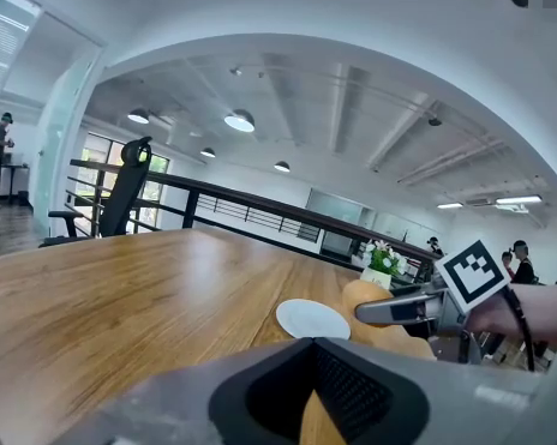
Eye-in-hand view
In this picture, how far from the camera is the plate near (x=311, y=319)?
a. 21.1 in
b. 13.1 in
b

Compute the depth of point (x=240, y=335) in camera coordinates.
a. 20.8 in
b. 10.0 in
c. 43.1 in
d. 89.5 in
b

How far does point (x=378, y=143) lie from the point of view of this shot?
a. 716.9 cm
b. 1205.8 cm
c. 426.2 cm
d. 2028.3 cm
c

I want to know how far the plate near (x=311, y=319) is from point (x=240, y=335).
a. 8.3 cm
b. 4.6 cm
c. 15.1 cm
c

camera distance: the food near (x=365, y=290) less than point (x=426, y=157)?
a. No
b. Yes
b

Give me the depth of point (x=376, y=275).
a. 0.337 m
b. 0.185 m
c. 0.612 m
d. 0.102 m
c

